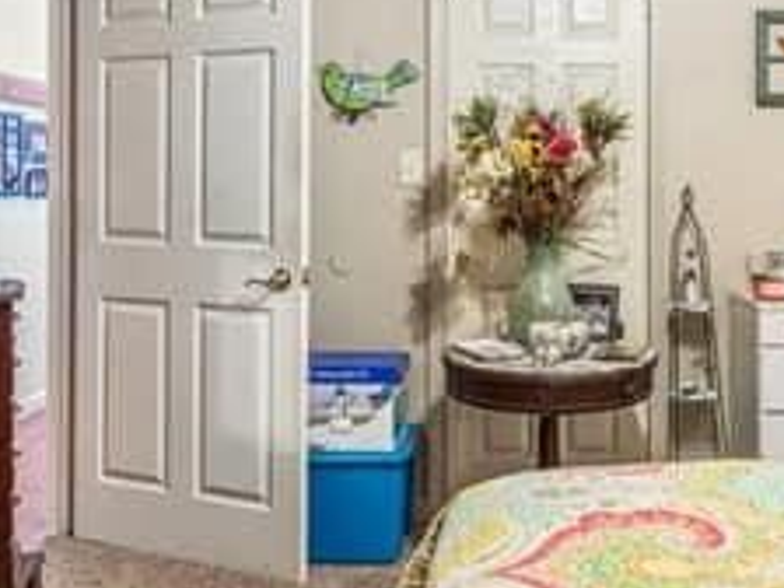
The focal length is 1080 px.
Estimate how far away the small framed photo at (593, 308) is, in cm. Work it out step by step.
Endpoints: (597, 281), (597, 340)
Actual size ≈ 20.4 cm
Apparent size = 340 - 281 = 59 px
Distance from the camera = focal length · actual size / apparent size = 1080 · 20.4 / 59 = 373.4 cm
